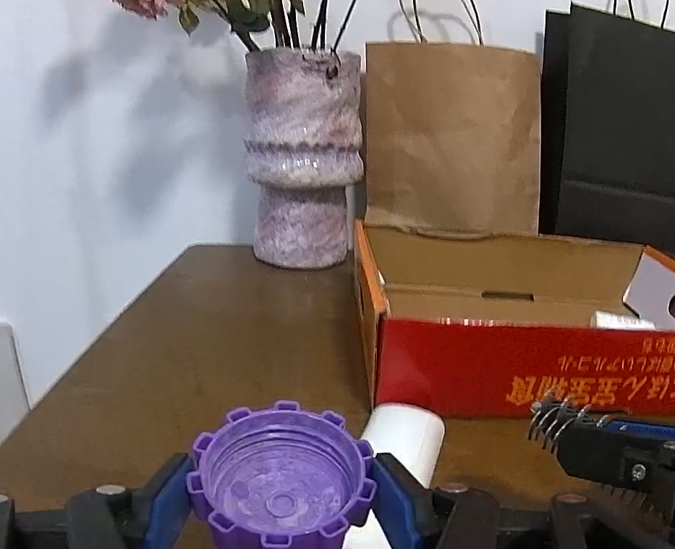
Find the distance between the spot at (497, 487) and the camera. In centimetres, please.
Maybe 27.5cm.
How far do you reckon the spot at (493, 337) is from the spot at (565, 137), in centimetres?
Around 33.4cm, point to point.
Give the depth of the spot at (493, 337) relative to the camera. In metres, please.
Around 0.315m.
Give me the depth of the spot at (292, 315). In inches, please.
The depth is 19.1in.
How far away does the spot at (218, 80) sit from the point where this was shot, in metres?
About 0.655m.
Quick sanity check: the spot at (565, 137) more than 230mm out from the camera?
yes
